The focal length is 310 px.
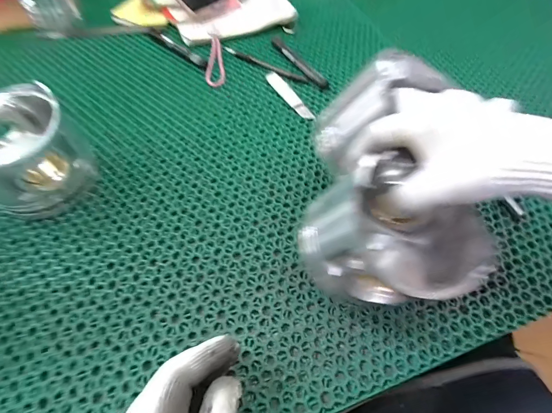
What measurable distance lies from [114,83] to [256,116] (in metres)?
0.227

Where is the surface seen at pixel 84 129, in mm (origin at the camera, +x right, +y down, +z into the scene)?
(-257, -104, 416)

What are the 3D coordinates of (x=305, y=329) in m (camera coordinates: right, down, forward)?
(0.027, 0.115, 0.290)

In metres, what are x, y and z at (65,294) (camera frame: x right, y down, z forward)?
(-0.202, 0.085, 0.299)

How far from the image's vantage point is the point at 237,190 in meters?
0.370

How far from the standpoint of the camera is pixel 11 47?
506 mm

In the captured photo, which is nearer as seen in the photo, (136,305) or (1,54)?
(136,305)

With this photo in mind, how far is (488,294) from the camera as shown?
0.307 meters

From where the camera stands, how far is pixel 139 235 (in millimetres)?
337

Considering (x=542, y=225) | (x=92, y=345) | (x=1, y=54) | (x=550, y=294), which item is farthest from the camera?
(x=1, y=54)

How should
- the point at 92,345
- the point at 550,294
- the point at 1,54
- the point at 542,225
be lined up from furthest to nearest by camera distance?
the point at 1,54, the point at 542,225, the point at 550,294, the point at 92,345

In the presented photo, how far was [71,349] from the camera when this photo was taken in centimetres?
27.5

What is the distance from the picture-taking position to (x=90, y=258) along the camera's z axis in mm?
320

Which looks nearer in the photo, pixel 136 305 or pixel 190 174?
pixel 136 305

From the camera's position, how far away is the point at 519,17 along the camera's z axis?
74.5 centimetres

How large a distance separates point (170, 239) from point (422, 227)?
9.84 inches

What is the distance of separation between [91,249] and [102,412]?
0.501 feet

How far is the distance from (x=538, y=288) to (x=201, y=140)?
0.412 metres

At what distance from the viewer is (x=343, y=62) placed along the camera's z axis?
0.509 metres

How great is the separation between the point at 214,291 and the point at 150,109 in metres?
0.287

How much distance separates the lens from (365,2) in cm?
62.7

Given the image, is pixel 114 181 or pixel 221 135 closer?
pixel 114 181

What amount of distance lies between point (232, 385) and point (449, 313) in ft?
0.702
